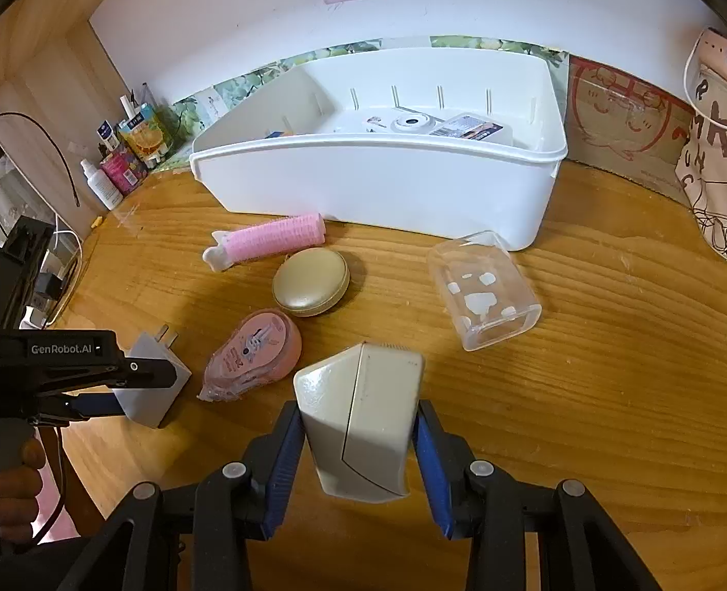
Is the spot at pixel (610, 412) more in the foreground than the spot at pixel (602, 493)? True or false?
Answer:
false
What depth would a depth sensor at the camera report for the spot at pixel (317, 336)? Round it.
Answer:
around 20 cm
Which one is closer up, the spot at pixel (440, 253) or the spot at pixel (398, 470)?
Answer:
the spot at pixel (398, 470)
